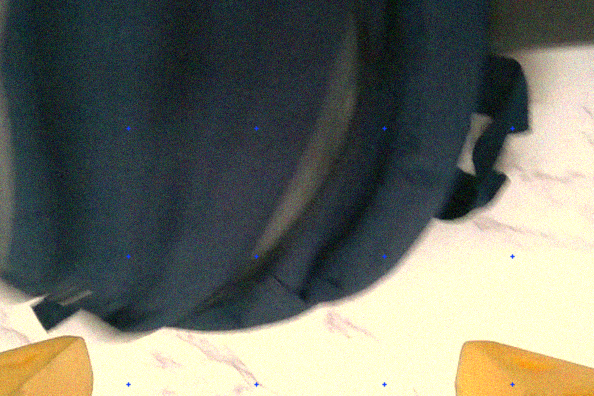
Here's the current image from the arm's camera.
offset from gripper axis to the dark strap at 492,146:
right by 3.5 inches; up by 0.0 inches
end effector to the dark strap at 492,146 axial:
4.3 inches
